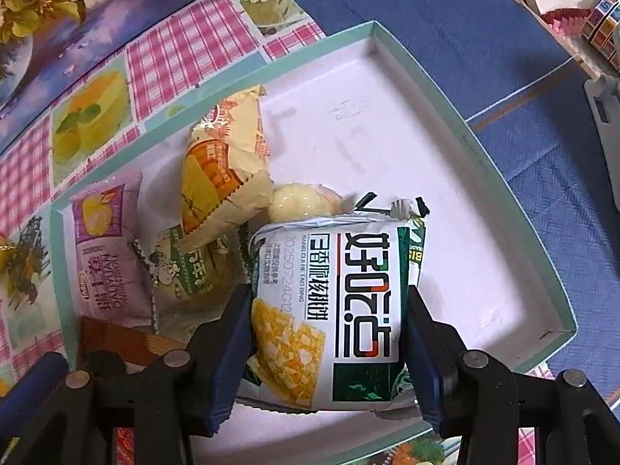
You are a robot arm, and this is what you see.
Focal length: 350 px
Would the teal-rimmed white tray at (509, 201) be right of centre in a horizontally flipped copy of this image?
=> no
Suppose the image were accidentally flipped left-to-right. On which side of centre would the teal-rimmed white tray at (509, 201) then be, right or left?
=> left
